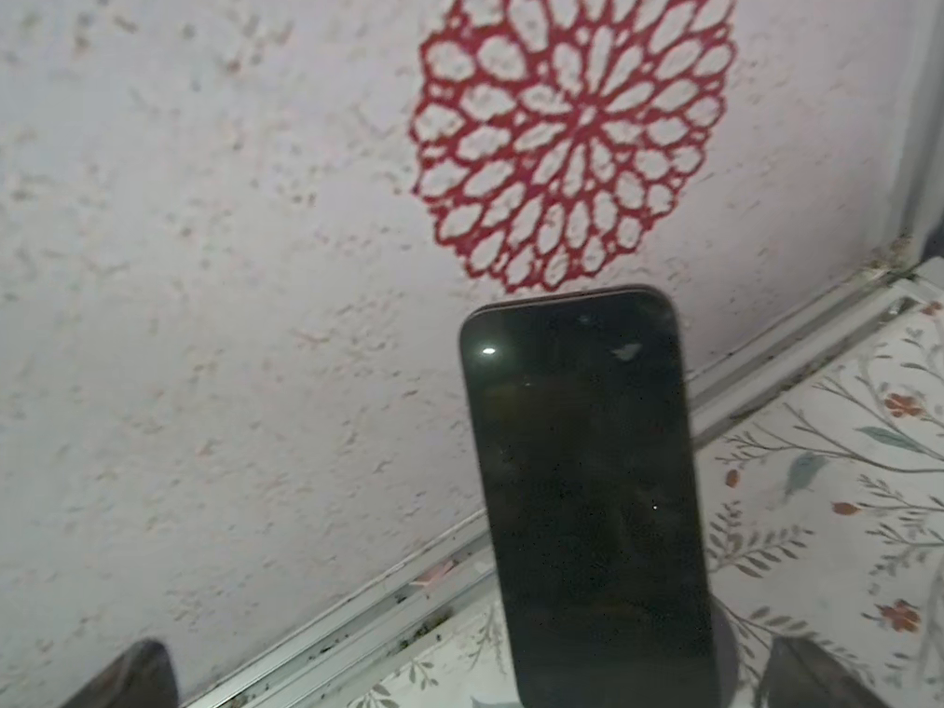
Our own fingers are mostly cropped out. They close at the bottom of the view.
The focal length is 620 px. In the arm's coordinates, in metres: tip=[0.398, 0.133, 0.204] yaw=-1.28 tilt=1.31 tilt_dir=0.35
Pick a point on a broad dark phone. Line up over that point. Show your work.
Broad dark phone: pixel (570, 362)
Going straight down, the gripper lands: below the image
Gap right in the image ≈ 0.021 m
Gap up in the image ≈ 0.101 m
Image right, in the arm's axes = (cos(yaw), sin(yaw)) = (cos(-1.28), sin(-1.28)) = (0.287, -0.958)
Image up, in the arm's axes = (-sin(yaw), cos(yaw)) = (0.958, 0.287)
Move = gap right × image right + gap up × image up = 0.021 × (0.287, -0.958) + 0.101 × (0.958, 0.287) = (0.103, 0.009) m
New position = tip + move = (0.398, 0.133) + (0.103, 0.009) = (0.501, 0.142) m
Length of the move = √(0.103² + 0.009²) = 0.103 m
Lined up before the move (within 0.02 m)? 0.103 ≥ 0.02, so no
